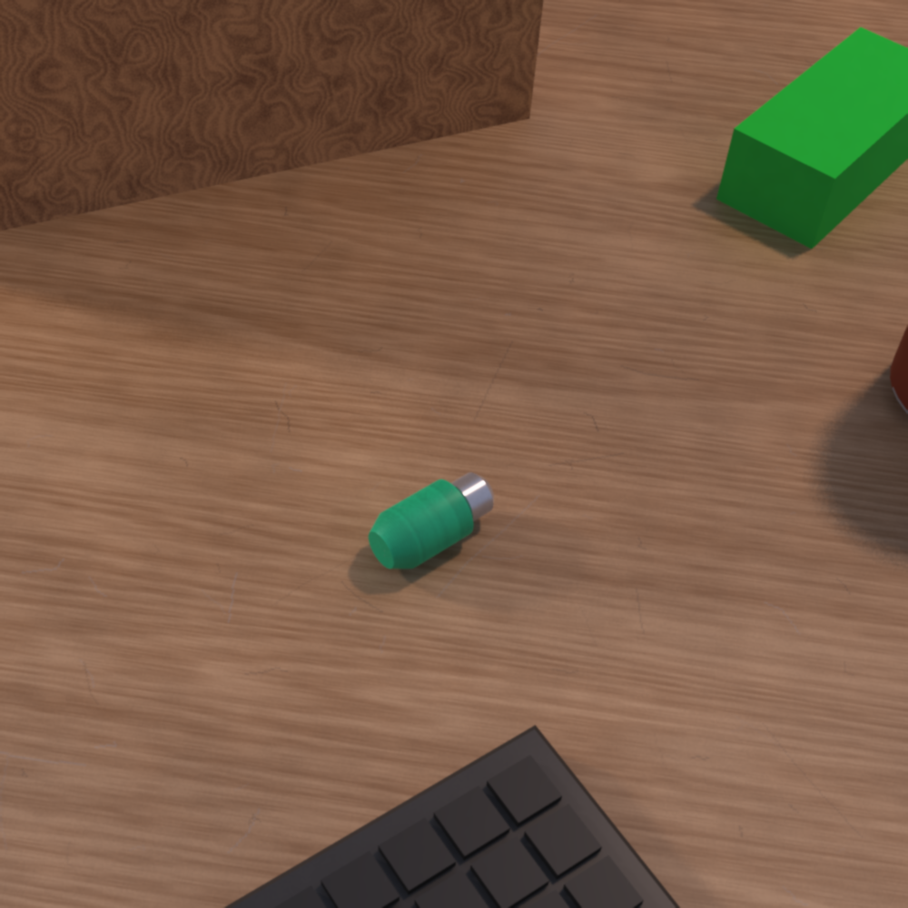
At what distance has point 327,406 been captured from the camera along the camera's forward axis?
1.737ft

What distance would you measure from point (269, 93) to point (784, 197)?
0.743ft

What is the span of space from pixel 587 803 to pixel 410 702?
0.068 metres

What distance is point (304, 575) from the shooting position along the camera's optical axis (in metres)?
0.477

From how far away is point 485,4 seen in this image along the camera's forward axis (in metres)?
0.602

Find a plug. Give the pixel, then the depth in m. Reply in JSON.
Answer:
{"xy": [429, 521], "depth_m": 0.469}

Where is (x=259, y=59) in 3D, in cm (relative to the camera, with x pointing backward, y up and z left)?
(-57.6, 16.4, 8.1)

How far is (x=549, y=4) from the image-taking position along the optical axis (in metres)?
0.728

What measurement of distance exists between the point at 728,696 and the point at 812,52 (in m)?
0.397

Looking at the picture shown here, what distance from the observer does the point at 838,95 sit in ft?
2.032

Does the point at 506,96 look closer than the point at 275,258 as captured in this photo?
No

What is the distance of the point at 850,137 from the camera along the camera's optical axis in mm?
599

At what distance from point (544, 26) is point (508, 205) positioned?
14.9cm

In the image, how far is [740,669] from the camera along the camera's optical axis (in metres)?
0.462

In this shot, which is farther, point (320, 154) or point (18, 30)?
point (320, 154)

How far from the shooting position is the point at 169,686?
445 mm

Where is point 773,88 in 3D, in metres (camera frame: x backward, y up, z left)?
(-0.688, 0.182, -0.159)
